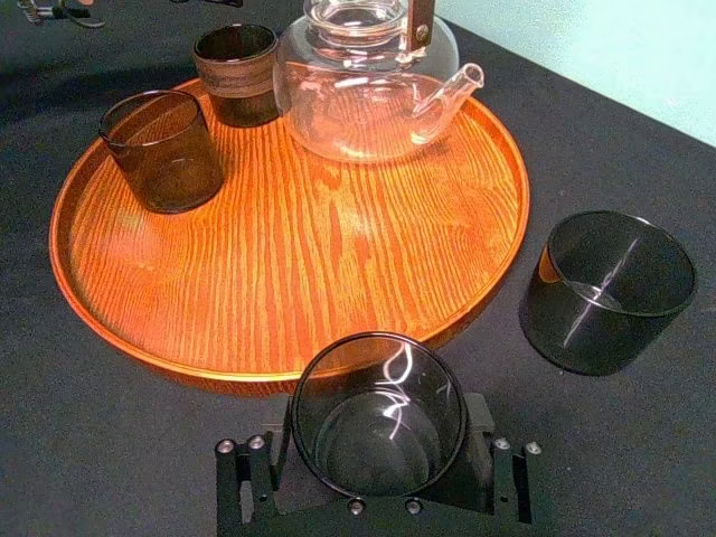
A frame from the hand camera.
Along the viewing direction, how far away is point (33,376)?
1. 24.0 cm
2. 11.6 cm
Answer: 1
What distance is the tray at (335,246) from the camera at?
1. 42.0 cm
2. 19.8 cm
3. 28.8 cm
4. 61.3 cm
Answer: 3
What's the range from the camera to point (624,105)?
1. 85.1 cm
2. 128.7 cm
3. 37.2 cm
4. 56.3 cm
Answer: 3
Say which is more distant from the camera: point (489,274) or point (578,84).
1. point (578,84)
2. point (489,274)
Answer: 1
